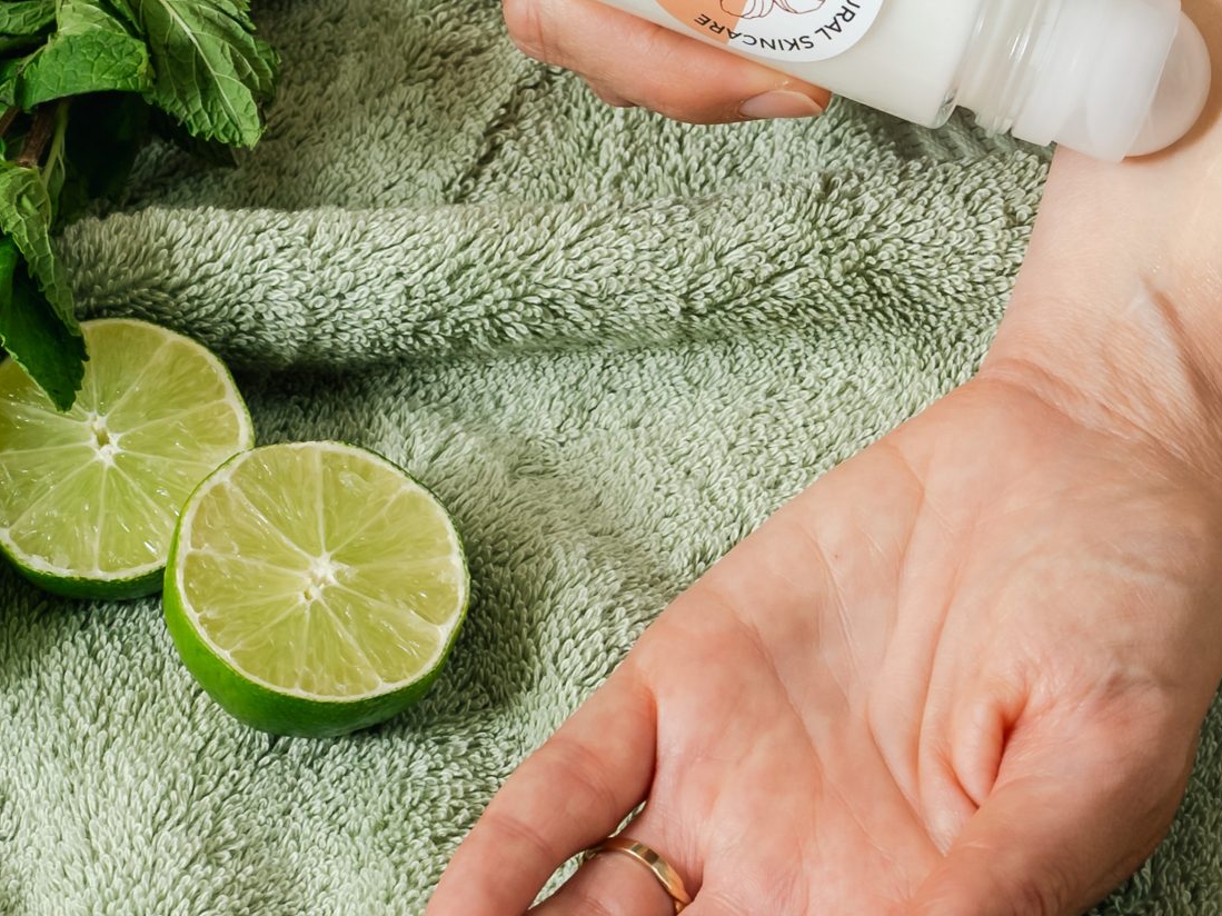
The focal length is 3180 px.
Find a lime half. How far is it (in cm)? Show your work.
Pixel: (313, 588)
Endpoints: (170, 568), (466, 608)
Span in pixels = √((466 - 170)² + (608 - 568)²) = 299 px
Physical span ≈ 4.6 cm
Depth = focal length · physical span / span in pixels = 3180 · 4.6 / 299 = 48.9 cm
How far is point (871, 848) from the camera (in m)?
0.469
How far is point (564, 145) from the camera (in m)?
0.573
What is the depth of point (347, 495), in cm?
50.5
